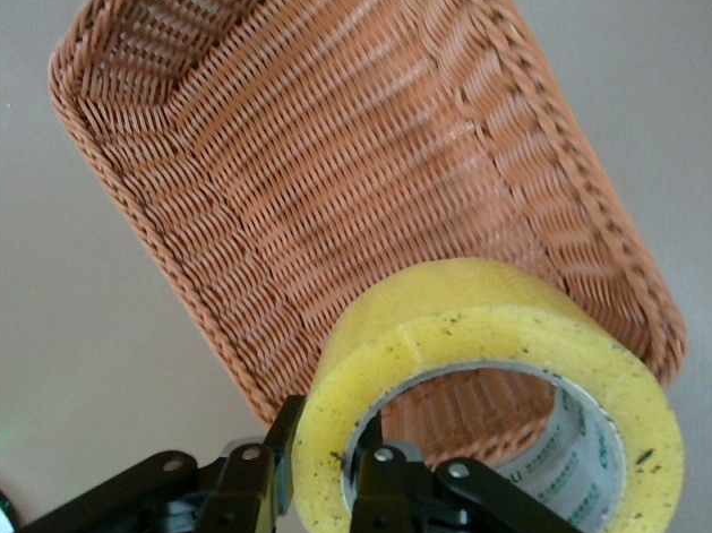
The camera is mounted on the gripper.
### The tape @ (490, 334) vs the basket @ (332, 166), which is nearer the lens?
Looks like the tape.

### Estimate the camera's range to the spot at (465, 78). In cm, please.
I'd say 24.4 cm.

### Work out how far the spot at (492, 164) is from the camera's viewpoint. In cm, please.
The camera is 26.8 cm from the spot at (492, 164).

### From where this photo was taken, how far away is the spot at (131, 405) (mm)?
The spot at (131, 405) sits about 410 mm away.

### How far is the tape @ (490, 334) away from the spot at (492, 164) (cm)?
They're about 18.3 cm apart.

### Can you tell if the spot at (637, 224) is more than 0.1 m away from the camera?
Yes

